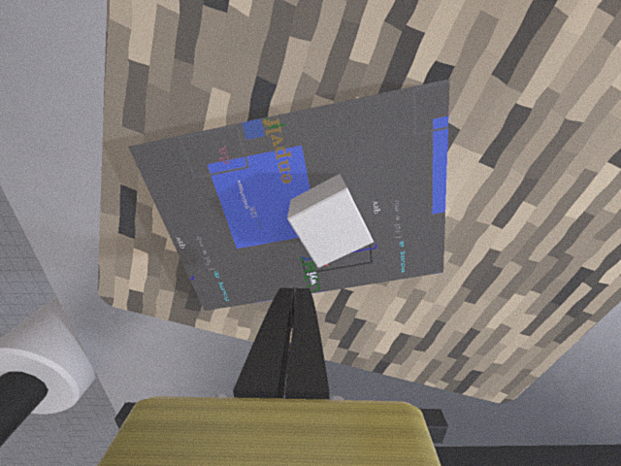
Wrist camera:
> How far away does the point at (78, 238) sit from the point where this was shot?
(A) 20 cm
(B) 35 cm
(A) 20 cm
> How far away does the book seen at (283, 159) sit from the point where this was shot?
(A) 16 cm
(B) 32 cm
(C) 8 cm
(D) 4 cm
(A) 16 cm
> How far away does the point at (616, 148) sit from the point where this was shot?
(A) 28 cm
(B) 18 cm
(B) 18 cm
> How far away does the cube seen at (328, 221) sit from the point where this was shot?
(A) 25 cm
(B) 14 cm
(B) 14 cm
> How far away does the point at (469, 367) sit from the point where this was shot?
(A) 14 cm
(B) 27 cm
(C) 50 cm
(B) 27 cm
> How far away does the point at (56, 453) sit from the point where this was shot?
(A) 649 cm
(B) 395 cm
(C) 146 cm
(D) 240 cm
(C) 146 cm
